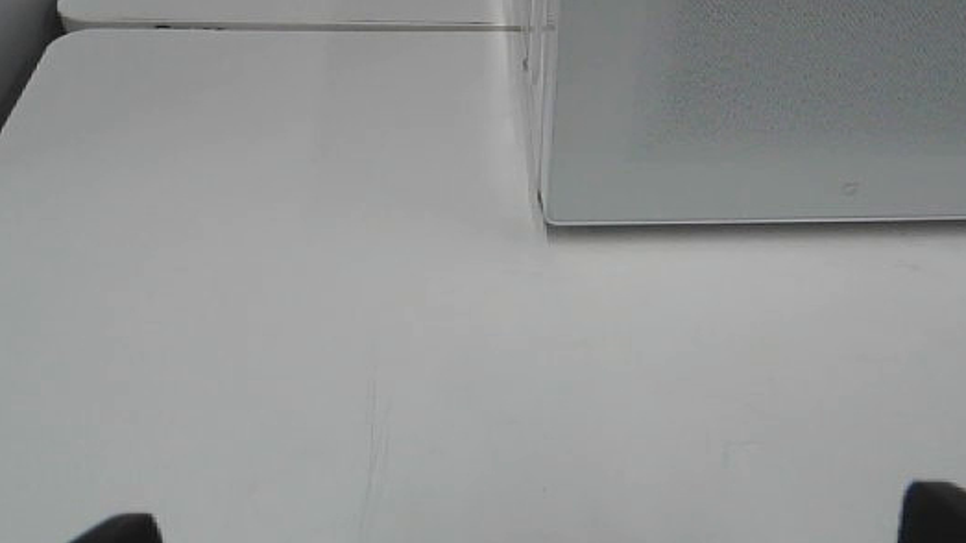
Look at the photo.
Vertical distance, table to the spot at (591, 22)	5.6 in.
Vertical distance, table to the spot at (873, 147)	2.5 in.
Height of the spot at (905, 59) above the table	4.6 in.
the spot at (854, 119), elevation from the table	3.2 in.
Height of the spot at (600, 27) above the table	5.6 in.
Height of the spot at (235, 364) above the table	0.0 in.
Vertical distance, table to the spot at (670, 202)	1.1 in.
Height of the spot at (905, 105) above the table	3.5 in.
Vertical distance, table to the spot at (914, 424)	0.0 in.
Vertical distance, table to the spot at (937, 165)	2.0 in.
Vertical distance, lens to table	14.4 in.
